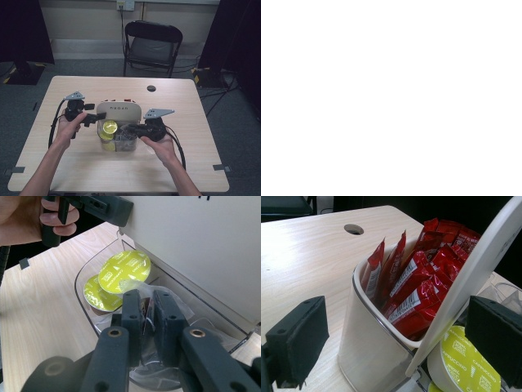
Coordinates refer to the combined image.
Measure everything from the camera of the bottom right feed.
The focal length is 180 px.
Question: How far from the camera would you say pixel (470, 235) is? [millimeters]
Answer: About 192 millimeters.

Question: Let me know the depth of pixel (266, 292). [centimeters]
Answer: About 23.6 centimeters.

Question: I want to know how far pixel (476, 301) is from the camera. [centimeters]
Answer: About 8.0 centimeters.

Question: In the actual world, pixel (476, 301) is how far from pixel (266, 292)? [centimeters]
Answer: About 26.4 centimeters.

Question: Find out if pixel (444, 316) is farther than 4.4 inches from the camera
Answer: No.

